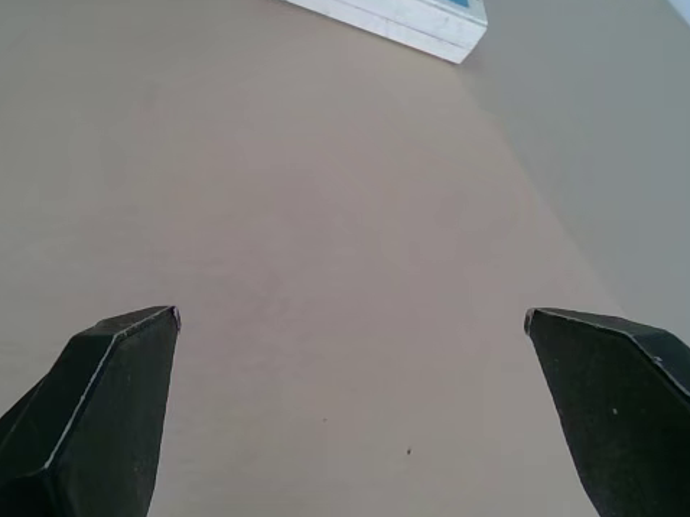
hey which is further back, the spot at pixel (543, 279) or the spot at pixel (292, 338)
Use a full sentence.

Given the spot at pixel (543, 279) and the spot at pixel (292, 338), the farther one from the lens is the spot at pixel (543, 279).

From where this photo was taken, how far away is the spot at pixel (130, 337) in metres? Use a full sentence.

The camera depth at the spot at pixel (130, 337) is 0.079 meters.

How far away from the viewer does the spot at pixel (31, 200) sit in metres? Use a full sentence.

The spot at pixel (31, 200) appears at a camera distance of 0.215 meters.

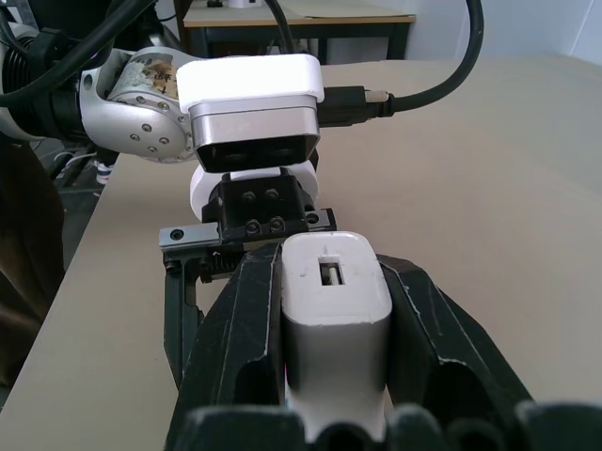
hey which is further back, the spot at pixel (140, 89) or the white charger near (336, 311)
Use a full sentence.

Given the spot at pixel (140, 89) and the white charger near (336, 311), the farther one from the lens is the spot at pixel (140, 89).

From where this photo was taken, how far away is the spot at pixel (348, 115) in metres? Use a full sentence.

The camera depth at the spot at pixel (348, 115) is 0.142 meters.

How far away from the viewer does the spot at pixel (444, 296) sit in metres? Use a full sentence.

The spot at pixel (444, 296) appears at a camera distance of 0.070 meters.

